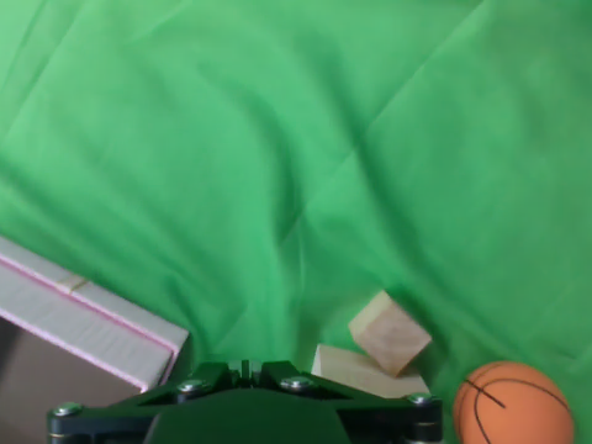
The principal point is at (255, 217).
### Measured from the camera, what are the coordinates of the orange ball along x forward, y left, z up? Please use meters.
[0.290, -0.133, -0.096]

